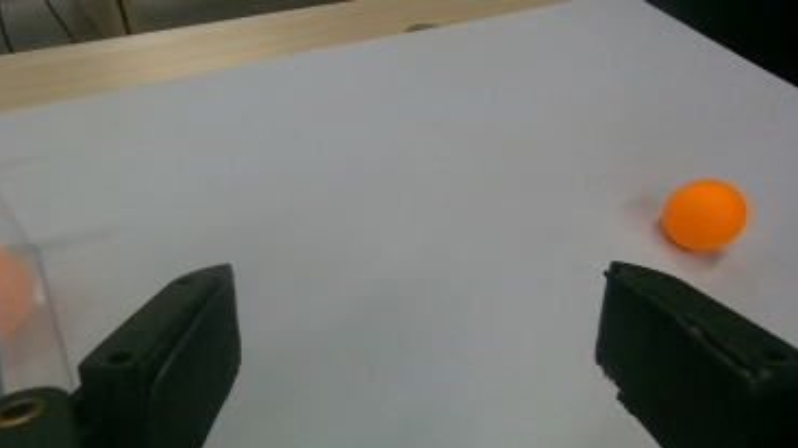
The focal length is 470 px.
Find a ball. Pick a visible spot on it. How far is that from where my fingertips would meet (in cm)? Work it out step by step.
Where the fingertips would meet: at (412, 292), depth ≈ 11.4 cm
Ball: at (705, 214), depth ≈ 25.3 cm
Forward = object depth − fingertip depth = 25.3 − 11.4 = 13.9 cm
Right of the fingertips ≈ 17.1 cm
Down from the fingertips ≈ -3.3 cm
Distance = √(forward² + right² + down²) = √(13.9² + 17.1² + (-3.3)²) = 22.3 cm
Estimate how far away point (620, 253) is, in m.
0.266
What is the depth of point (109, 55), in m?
0.347
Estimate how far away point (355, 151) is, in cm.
28.8
